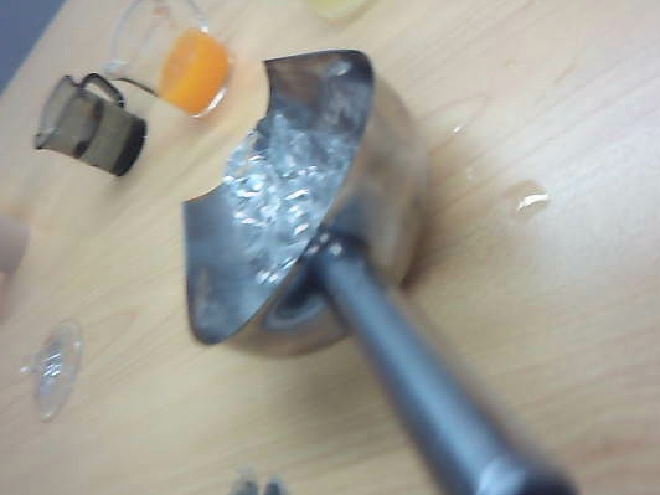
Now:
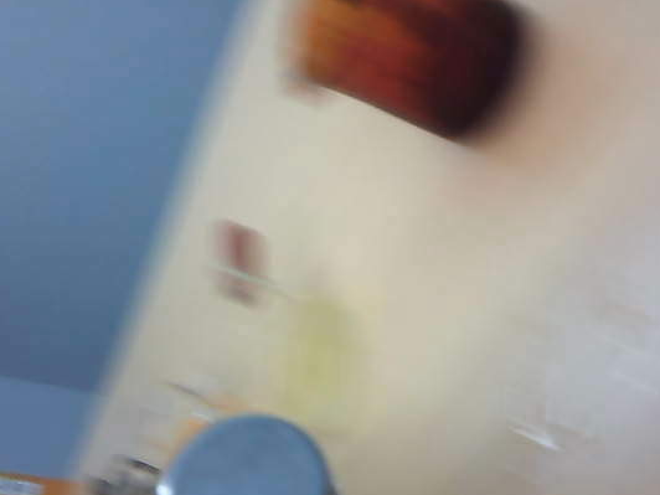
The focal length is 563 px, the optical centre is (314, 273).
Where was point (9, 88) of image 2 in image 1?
out of view
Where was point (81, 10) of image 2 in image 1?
out of view
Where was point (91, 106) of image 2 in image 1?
out of view
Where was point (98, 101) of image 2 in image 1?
out of view
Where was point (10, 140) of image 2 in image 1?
out of view
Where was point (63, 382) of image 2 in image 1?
out of view
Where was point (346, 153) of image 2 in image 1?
out of view
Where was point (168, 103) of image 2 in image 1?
out of view
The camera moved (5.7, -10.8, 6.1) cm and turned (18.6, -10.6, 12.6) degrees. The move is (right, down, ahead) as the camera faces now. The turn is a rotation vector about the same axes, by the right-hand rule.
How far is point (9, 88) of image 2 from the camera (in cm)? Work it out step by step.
Match in image 1: out of view, so can't triangulate
Depth ≈ 150.2 cm
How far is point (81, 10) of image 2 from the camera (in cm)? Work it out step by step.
Match in image 1: out of view, so can't triangulate
Depth ≈ 140.1 cm
